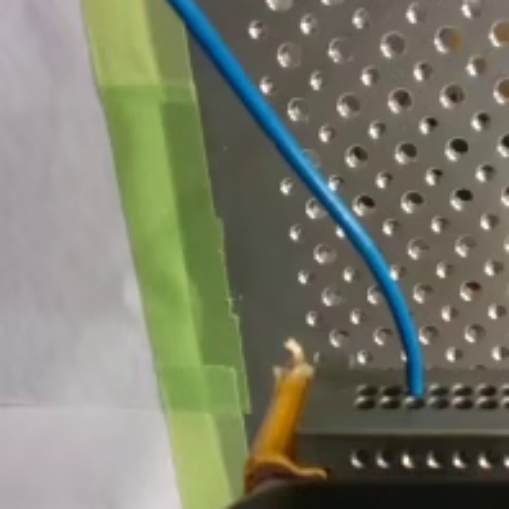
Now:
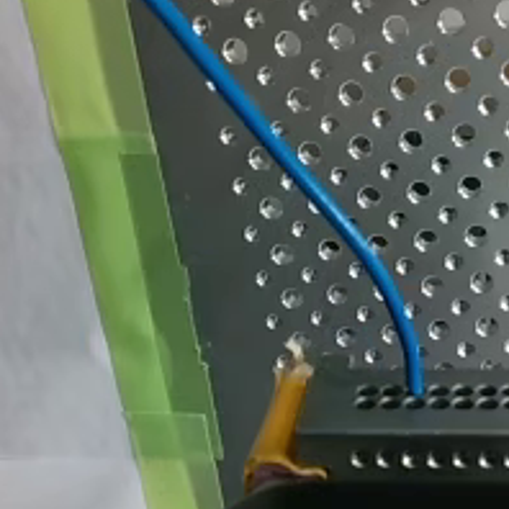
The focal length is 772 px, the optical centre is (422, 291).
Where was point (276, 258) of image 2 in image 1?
[311, 212]
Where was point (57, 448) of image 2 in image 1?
[87, 397]
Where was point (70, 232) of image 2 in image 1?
[107, 180]
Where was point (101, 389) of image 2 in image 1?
[132, 339]
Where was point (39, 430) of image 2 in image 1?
[70, 378]
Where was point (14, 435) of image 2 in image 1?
[44, 383]
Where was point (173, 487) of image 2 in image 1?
[199, 439]
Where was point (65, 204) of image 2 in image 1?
[103, 151]
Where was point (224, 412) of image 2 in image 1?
[253, 366]
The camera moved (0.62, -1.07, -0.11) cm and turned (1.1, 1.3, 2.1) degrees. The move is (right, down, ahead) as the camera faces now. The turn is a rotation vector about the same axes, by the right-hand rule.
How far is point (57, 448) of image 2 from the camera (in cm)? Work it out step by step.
In image 1: (87, 397)
Lens distortion: small
Corrected for the turn = (87, 397) rotated by (-1.1, -1.3, -2.1) degrees = (69, 426)
Parallax in y = 426 − 448 = -22 px
Pixels from centre = 426 − 291 = 135 px
Depth = (focal length × move down − pixels from centre × move ahead) ÷ parallax = (772 × (-1.07) − 135 × (-0.11)) ÷ (-22) = (-826.04 − (-14.85)) ÷ (-22) = -811.19 ÷ (-22) = 36.9 cm
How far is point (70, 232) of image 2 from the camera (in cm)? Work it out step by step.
In image 1: (107, 180)
Lens distortion: small
Corrected for the turn = (107, 180) rotated by (-1.1, -1.3, -2.1) degrees = (84, 206)
Parallax in y = 206 − 232 = -26 px
Pixels from centre = 206 − 291 = -85 px
Depth = (focal length × move down − pixels from centre × move ahead) ÷ parallax = (772 × (-1.07) − (-85) × (-0.11)) ÷ (-26) = (-826.04 − 9.35) ÷ (-26) = -835.39 ÷ (-26) = 32.1 cm
